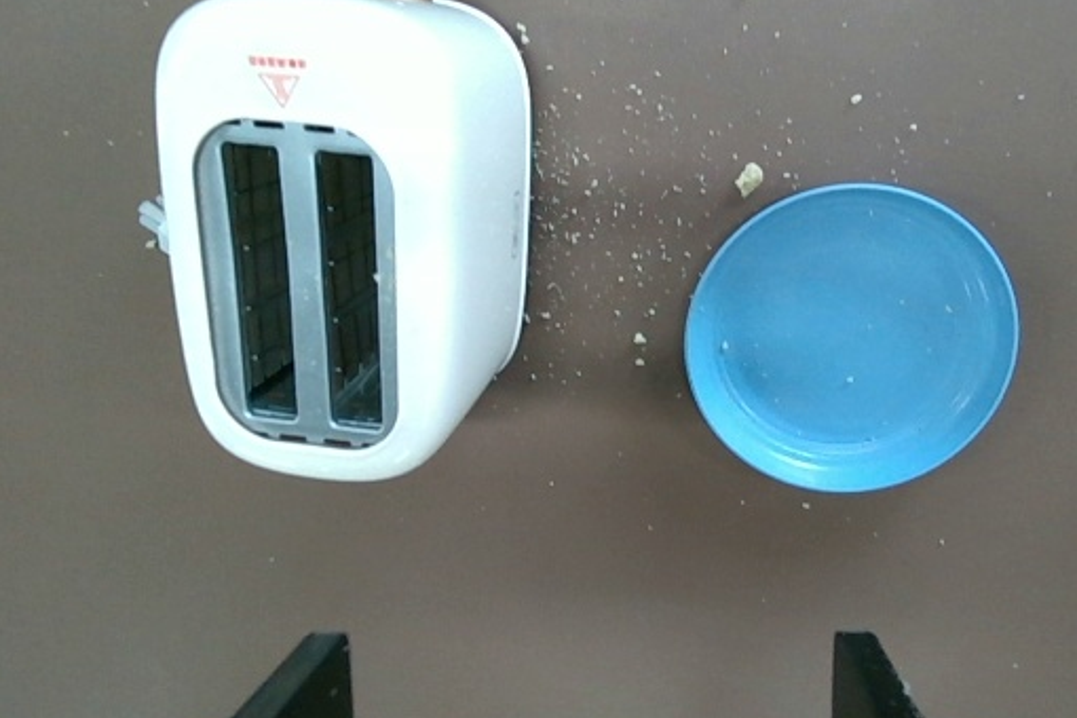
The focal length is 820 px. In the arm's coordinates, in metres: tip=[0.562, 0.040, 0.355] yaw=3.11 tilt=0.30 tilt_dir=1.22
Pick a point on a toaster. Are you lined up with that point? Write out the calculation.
Toaster: at (345, 260)
Spot straight below the gripper: (686, 222)
Gap right in the picture: about -0.153 m
Gap up in the picture: about 0.015 m (measured parallel to the ground, though from here the point appears below the landing spot)
Picture right, in the arm's axes = (cos(yaw), sin(yaw)) = (cos(3.11), sin(3.11)) = (-1.000, 0.032)
Picture up, in the arm's axes = (-sin(yaw), cos(yaw)) = (-0.032, -1.000)
Move = gap right * picture right + gap up * picture up = -0.153 * (-1.000, 0.032) + 0.015 * (-0.032, -1.000) = (0.153, -0.020) m
New position = tip + move = (0.562, 0.040) + (0.153, -0.020) = (0.715, 0.020) m
Distance to move = sqrt(0.153^2 + (-0.020)^2) = 0.154 m
Lined up (within 0.02 m)? 0.154 >= 0.02, so no
